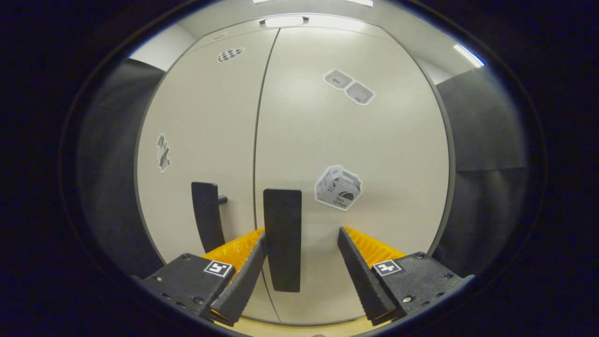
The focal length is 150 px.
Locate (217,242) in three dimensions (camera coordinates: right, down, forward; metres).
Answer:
(-0.080, 0.077, 0.114)

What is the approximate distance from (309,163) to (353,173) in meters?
0.045

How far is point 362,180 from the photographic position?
142 mm

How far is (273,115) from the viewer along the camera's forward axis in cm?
14.5

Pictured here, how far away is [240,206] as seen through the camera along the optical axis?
147 mm

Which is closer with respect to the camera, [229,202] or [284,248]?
[284,248]

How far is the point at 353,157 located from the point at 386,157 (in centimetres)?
3.9

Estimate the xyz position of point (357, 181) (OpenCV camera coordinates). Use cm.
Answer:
(5.7, 1.1, 14.3)

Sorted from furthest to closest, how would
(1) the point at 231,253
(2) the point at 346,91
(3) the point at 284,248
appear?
(2) the point at 346,91, (3) the point at 284,248, (1) the point at 231,253

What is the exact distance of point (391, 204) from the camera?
0.141m

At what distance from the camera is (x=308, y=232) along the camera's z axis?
0.145m

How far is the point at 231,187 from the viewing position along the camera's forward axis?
0.481 ft

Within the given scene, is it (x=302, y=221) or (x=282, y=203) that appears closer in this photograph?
(x=282, y=203)

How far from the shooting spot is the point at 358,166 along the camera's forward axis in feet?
0.467

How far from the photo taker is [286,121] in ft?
0.474

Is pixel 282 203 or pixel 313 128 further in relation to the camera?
pixel 313 128

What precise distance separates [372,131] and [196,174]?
0.205 metres

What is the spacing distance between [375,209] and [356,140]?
0.085m

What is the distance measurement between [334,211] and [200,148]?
16.9 centimetres

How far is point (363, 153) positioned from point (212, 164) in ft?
0.535

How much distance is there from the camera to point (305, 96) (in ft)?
0.471

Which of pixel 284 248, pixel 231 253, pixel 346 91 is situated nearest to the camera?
pixel 231 253

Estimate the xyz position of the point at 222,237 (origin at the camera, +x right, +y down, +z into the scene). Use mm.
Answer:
(-74, 70, 115)
